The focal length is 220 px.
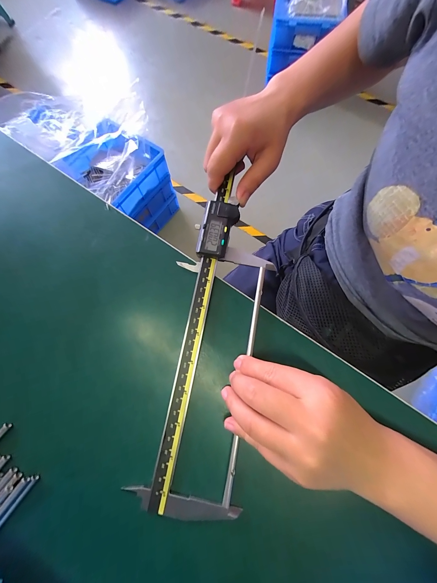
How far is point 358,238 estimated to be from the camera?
27.2 centimetres

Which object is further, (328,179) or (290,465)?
(328,179)

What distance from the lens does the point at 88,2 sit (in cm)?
124.8

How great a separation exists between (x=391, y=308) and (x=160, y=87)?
1575 mm

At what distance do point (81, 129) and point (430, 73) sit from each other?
125.3 centimetres

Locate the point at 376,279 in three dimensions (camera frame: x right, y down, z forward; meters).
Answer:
(0.184, -0.014, 0.257)

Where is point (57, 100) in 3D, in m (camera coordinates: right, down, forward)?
(-0.708, -0.843, 0.979)

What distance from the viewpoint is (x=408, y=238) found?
182 millimetres

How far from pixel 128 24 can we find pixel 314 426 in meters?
2.087

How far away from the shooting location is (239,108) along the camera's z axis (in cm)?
21.1

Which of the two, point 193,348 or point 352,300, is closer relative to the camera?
point 193,348

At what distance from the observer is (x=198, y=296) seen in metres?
0.214

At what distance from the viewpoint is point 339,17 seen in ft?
3.001

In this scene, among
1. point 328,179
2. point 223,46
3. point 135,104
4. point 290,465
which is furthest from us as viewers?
point 223,46

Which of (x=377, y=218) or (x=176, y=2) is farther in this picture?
(x=176, y=2)

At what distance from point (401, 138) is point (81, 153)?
0.894m

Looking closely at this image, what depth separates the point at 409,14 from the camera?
0.533 feet

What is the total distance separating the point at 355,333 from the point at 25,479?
361 millimetres

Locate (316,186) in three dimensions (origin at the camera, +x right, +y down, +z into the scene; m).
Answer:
(0.432, -0.461, 0.976)

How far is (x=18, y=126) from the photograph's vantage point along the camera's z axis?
0.885 metres

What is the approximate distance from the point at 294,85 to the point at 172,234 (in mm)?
872

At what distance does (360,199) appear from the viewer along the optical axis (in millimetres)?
276

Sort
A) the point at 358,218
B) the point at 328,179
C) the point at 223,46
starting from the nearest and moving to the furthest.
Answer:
the point at 358,218, the point at 328,179, the point at 223,46
